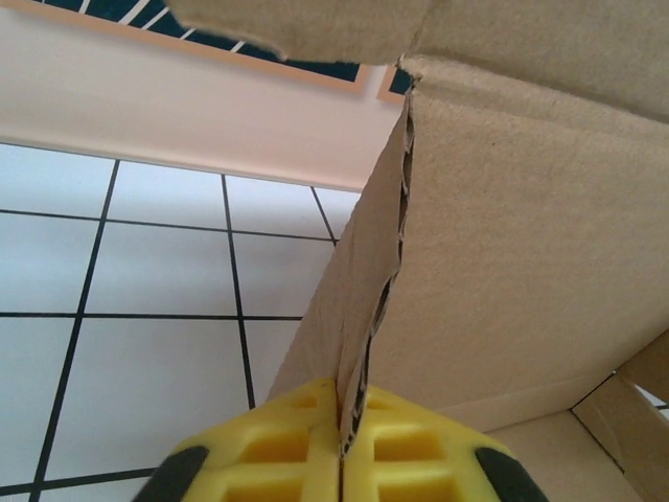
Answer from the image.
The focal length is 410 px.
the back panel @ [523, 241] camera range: 14 cm.
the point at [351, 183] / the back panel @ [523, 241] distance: 40 cm.
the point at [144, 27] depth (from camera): 37 cm.
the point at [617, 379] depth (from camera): 29 cm.
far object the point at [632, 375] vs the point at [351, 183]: The point at [351, 183].
